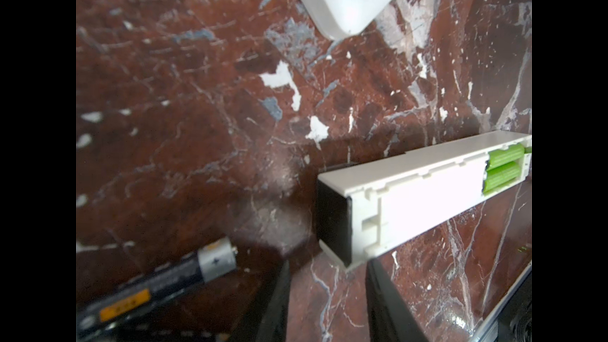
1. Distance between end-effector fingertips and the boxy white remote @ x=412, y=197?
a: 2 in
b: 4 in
a
